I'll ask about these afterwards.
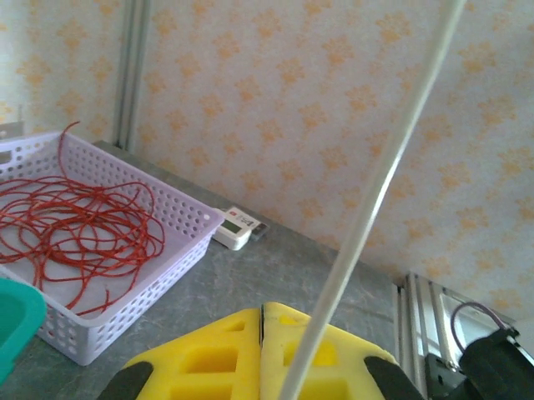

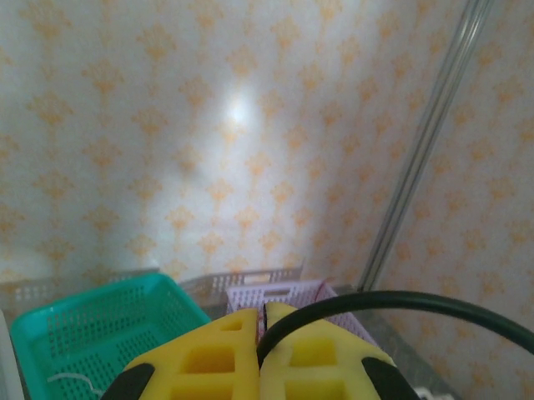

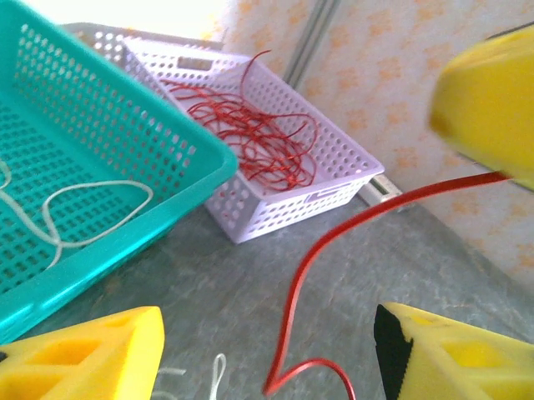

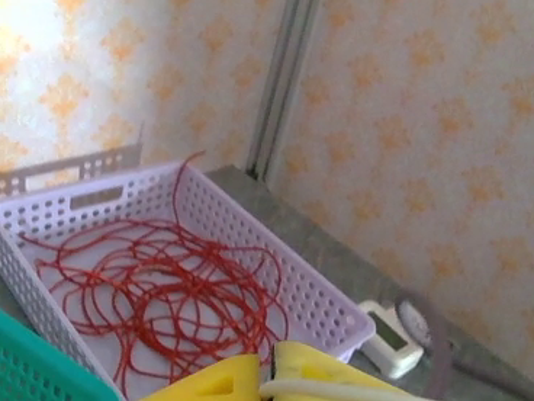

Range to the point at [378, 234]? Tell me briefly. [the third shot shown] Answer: Depth: 19.6 inches.
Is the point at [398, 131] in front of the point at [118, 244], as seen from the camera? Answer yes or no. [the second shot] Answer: no
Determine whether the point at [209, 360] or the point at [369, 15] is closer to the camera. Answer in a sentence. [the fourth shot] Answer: The point at [209, 360] is nearer.
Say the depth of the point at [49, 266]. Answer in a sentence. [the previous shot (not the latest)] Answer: The depth is 10.4 inches.
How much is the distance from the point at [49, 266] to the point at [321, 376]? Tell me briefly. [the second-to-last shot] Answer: Best guess: 9.9 inches.
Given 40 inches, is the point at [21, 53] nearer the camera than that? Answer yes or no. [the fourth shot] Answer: yes
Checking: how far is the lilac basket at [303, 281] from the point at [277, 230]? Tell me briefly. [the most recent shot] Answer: 7.4 inches
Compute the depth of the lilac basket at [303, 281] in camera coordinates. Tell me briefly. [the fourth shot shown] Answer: Around 24.4 inches.
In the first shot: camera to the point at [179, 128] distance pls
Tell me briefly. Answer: Estimated at 29.6 inches.
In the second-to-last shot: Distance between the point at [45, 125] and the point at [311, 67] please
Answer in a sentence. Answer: My estimate is 23.8 inches.
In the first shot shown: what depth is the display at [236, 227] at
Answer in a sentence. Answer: I'd say 23.1 inches.
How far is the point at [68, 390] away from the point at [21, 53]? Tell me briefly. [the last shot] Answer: roughly 13.8 inches
